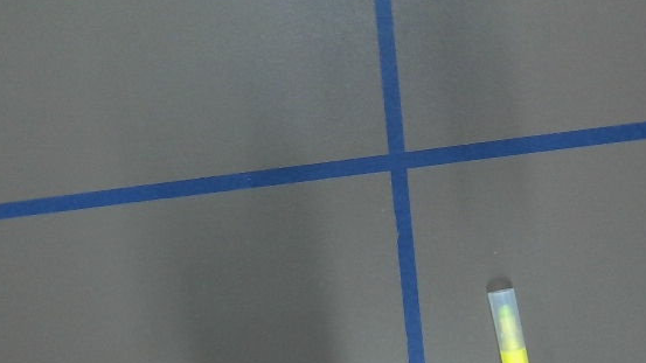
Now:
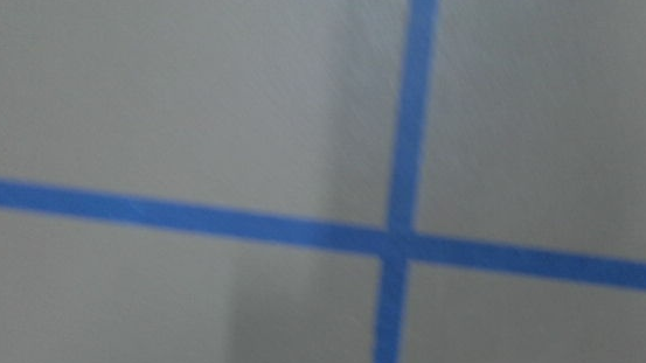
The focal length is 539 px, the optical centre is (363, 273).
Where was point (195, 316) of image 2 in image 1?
[320, 242]
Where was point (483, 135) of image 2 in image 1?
[451, 105]
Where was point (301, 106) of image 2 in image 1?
[350, 115]
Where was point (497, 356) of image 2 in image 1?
[488, 223]
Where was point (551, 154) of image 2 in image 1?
[492, 105]
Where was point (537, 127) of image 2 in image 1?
[480, 92]
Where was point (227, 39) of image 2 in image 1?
[302, 89]
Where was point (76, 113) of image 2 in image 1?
[232, 149]
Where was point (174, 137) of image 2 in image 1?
[286, 148]
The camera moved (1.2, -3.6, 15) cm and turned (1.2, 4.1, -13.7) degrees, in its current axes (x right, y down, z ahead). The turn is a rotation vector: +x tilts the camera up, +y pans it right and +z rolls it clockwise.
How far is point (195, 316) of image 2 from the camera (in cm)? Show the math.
Same point in image 1: (320, 242)
Lens distortion: small
With the camera's turn undone = (320, 242) rotated by (-1.2, -4.1, 13.7) degrees = (289, 239)
Shift in x = 289 - 195 = 94 px
Pixels from centre = 289 - 363 = -74 px
Depth = (focal length · move right - pixels from centre · move ahead) / shift = (539 · 1.2 - (-74) · 15) / 94 = (646.8 - (-1110)) / 94 = 1756.8 / 94 = 18.7 cm
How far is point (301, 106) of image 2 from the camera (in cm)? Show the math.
Same point in image 1: (350, 115)
Lens distortion: small
With the camera's turn undone = (350, 115) rotated by (-1.2, -4.1, 13.7) degrees = (348, 124)
Shift in x = 348 - 301 = 47 px
Pixels from centre = 348 - 363 = -15 px
Depth = (focal length · move right - pixels from centre · move ahead) / shift = (539 · 1.2 - (-15) · 15) / 47 = (646.8 - (-225)) / 47 = 871.8 / 47 = 18.5 cm
